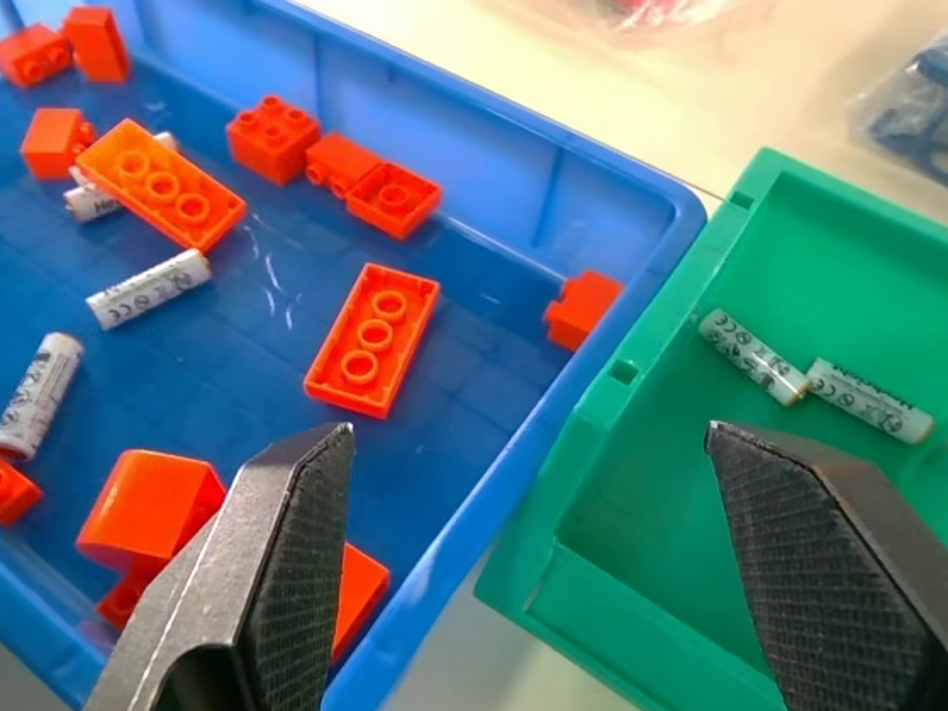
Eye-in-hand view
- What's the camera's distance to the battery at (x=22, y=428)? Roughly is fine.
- approx. 21cm
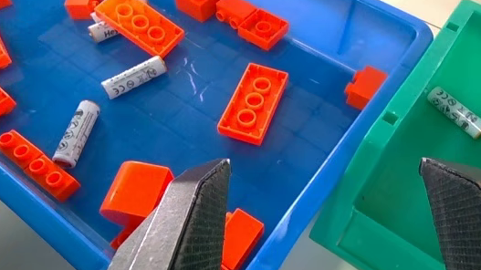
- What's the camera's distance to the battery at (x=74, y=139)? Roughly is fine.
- approx. 22cm
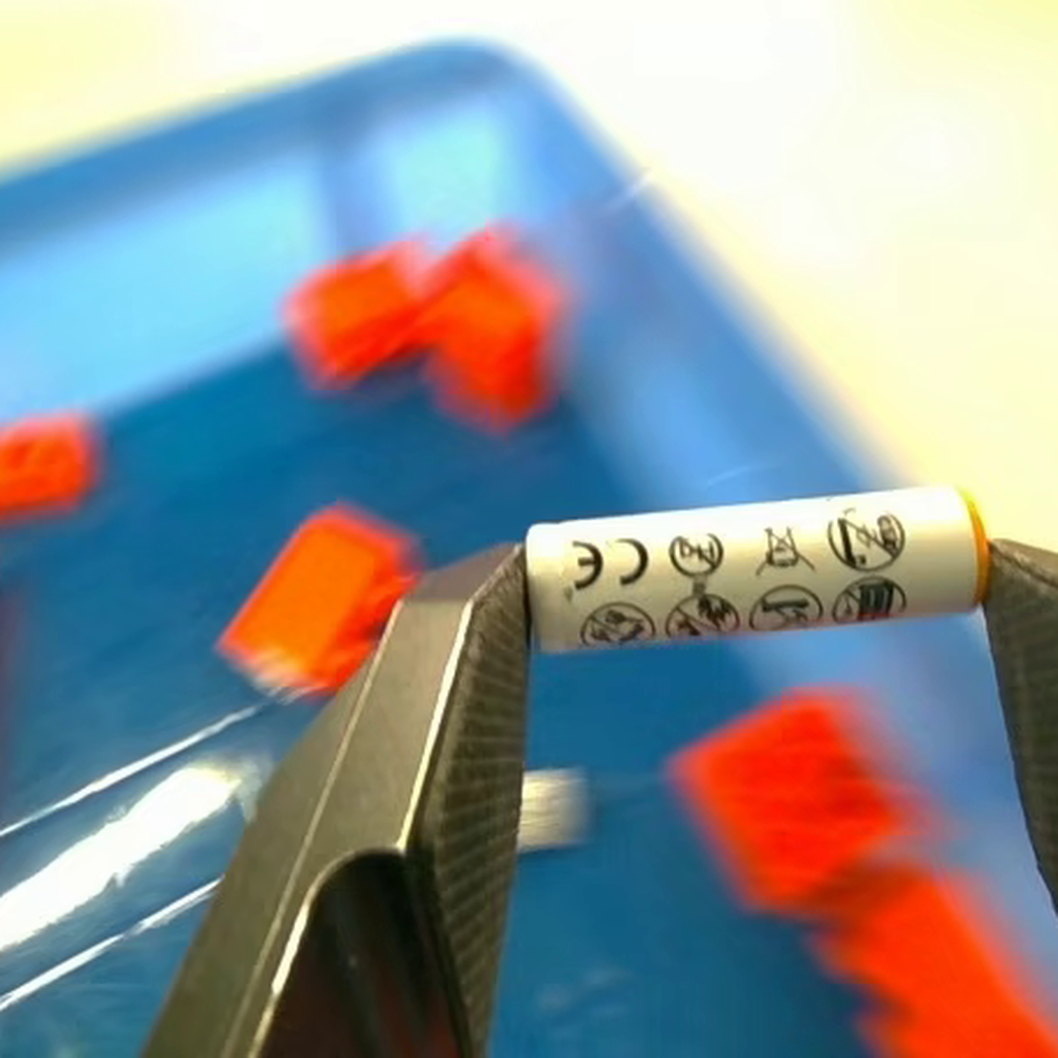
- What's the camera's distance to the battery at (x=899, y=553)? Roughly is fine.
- approx. 10cm
